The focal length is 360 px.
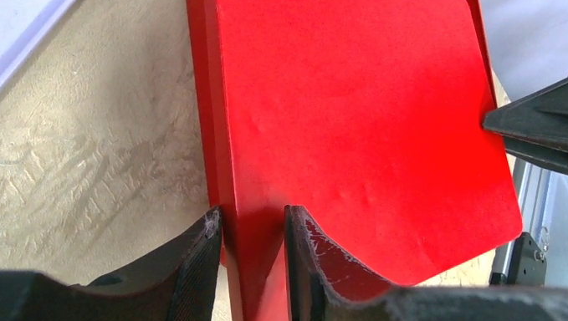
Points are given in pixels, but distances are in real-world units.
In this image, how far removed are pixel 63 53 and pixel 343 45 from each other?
13.7 cm

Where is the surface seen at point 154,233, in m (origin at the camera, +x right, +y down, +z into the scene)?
(-0.067, 0.038, 0.186)

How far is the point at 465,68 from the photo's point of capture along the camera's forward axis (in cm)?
26.0

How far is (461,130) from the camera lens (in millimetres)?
242

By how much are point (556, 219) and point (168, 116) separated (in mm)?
570

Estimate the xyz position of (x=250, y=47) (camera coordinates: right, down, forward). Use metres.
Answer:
(-0.014, -0.047, 0.148)

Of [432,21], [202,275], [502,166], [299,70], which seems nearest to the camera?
[202,275]

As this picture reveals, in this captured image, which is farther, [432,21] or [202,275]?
[432,21]

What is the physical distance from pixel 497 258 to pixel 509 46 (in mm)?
274

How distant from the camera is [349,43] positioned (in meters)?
0.185

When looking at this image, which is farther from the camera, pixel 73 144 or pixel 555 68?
pixel 555 68

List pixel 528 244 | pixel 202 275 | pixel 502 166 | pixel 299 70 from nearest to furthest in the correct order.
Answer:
pixel 202 275, pixel 299 70, pixel 502 166, pixel 528 244

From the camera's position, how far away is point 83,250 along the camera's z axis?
166 millimetres

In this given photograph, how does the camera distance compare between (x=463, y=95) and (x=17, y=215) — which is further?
(x=463, y=95)

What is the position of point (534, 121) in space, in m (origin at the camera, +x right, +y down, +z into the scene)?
(0.181, -0.028, 0.259)

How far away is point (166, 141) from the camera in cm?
19.5

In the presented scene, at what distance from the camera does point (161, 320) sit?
0.209 ft

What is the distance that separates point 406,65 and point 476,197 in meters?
0.101

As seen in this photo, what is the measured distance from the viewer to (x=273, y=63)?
15.3cm

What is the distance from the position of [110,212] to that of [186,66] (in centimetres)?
9.1

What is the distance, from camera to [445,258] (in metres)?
0.207

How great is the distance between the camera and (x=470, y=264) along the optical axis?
0.377 m

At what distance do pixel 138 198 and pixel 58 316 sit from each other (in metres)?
0.154
